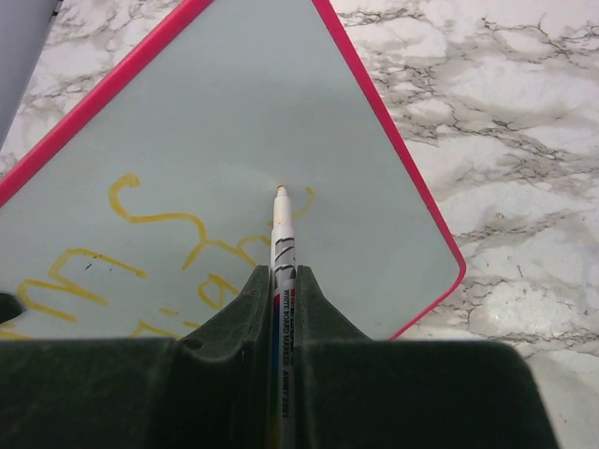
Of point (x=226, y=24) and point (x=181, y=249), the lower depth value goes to point (x=226, y=24).
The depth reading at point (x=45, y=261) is 6.2 inches.
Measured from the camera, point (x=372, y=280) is 10.2 inches away.
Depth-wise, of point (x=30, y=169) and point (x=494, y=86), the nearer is point (x=30, y=169).
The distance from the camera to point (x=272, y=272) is 5.2 inches.
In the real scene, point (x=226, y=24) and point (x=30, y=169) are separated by 3.6 inches, point to point.
